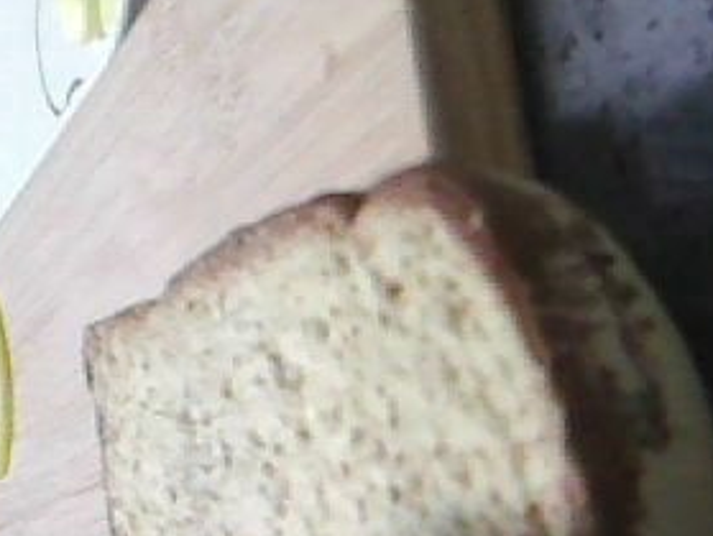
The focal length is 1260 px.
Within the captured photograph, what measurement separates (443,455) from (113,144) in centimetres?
17.3

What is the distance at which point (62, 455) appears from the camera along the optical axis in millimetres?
329

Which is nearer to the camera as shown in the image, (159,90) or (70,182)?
(159,90)

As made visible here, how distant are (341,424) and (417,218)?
30 mm

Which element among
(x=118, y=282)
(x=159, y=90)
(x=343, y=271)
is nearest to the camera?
(x=343, y=271)

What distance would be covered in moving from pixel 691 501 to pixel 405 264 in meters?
0.040

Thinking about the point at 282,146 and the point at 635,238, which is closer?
the point at 635,238

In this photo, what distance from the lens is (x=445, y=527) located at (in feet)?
0.411

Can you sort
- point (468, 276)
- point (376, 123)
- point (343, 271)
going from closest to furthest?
point (468, 276) → point (343, 271) → point (376, 123)

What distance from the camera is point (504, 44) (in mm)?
170

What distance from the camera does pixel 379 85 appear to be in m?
0.174

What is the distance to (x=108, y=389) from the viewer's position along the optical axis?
0.740ft

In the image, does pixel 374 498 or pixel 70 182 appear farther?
pixel 70 182

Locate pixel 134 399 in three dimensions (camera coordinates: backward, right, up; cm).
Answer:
(-21.3, -3.7, -2.2)

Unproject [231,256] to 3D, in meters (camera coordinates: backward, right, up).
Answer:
(-0.171, -0.017, 0.001)

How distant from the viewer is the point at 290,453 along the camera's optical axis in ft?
0.515

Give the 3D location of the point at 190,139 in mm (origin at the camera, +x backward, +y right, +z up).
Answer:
(-240, -30, 24)

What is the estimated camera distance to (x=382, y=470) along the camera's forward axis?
0.447 ft

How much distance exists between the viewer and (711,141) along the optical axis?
14.0cm

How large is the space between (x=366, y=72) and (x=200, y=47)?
6.4 centimetres

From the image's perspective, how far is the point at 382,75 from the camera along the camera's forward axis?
17.3 centimetres

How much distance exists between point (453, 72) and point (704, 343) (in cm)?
5.0

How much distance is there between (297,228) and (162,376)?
0.190ft
